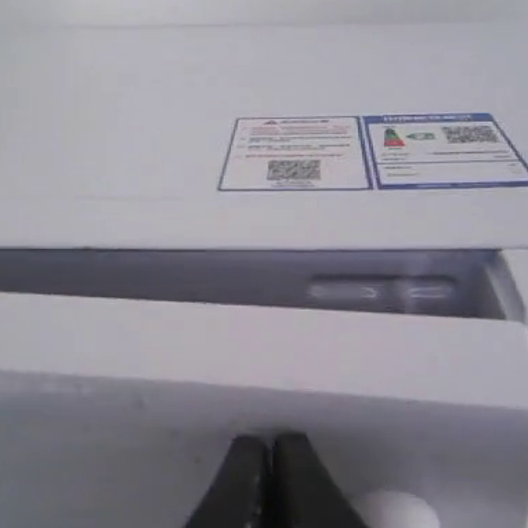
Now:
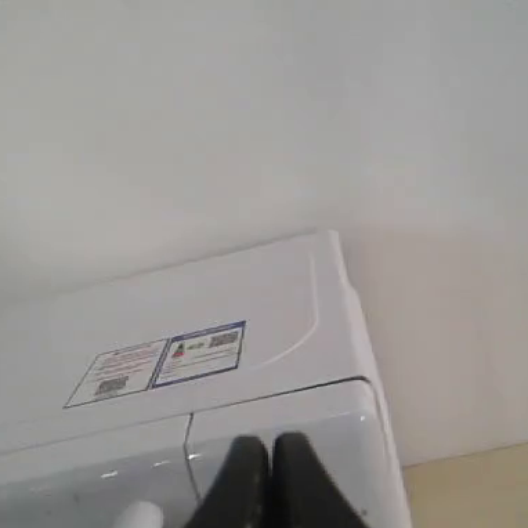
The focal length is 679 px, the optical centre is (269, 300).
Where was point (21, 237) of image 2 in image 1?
out of view
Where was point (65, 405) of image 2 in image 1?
[221, 186]
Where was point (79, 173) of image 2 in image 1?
out of view
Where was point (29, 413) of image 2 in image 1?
[155, 187]
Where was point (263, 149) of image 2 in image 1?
out of view
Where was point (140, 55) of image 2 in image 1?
out of view
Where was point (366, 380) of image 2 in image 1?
out of view
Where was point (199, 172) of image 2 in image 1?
out of view
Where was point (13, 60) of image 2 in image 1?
out of view
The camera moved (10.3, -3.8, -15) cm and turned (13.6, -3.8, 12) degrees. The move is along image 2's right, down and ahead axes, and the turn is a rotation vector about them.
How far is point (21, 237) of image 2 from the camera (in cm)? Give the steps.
In image 1: out of view, so can't triangulate
Depth ≈ 58.3 cm
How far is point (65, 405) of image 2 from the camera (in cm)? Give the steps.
In image 1: (221, 186)
Lens distortion: small
With the camera's turn undone = (221, 186) rotated by (-13.6, 3.8, -12) degrees = (261, 355)
Shift in x = 261 − 65 = 196 px
Pixels from centre = 261 − 269 = -8 px
Depth = (focal length × move right − pixels from centre × move ahead) ÷ shift = (679 × 10.3 − (-8) × (-15)) ÷ 196 = (6993.7 − 120) ÷ 196 = 6873.7 ÷ 196 = 35.1 cm
